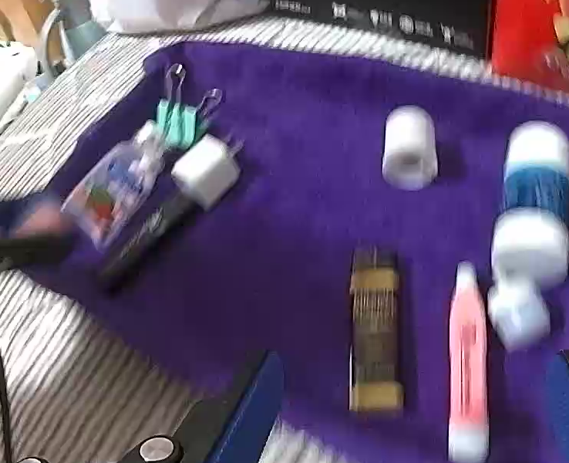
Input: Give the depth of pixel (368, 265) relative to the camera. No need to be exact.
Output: about 22 cm
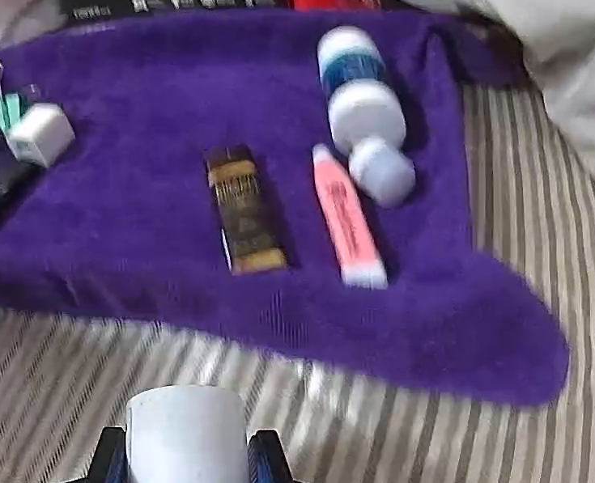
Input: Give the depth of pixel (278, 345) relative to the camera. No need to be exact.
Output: about 17 cm
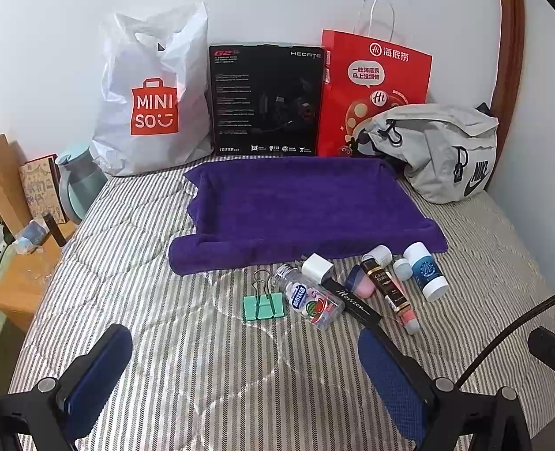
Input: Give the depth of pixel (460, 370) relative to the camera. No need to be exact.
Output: about 23 cm
